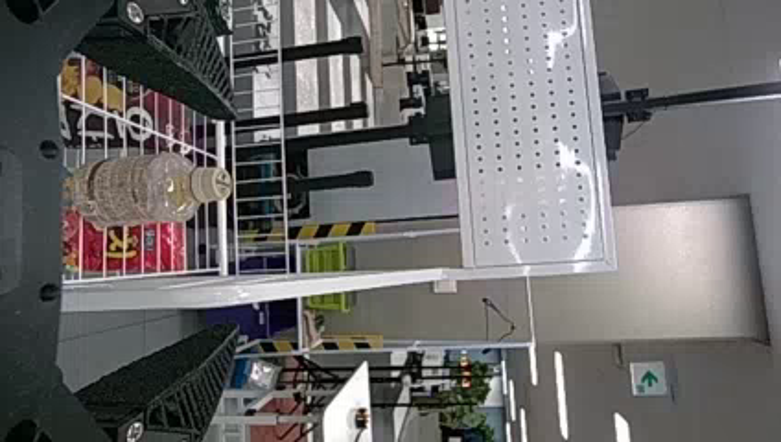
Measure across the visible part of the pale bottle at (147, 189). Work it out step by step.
Actual size: about 5.6 cm
Edges: (144, 155), (150, 221)
Size in pixels = sqrt((150 - 144)^2 + (221 - 155)^2) = 66 px
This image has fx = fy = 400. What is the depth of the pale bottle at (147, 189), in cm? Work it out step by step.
Distance = focal length * actual size / size in pixels = 400 * 5.6 / 66 = 33.9 cm
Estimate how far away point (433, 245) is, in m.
2.061
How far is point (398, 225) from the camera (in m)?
2.193
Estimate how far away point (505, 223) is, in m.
0.514
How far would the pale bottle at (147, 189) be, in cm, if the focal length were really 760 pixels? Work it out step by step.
Distance = focal length * actual size / size in pixels = 760 * 5.6 / 66 = 64.5 cm
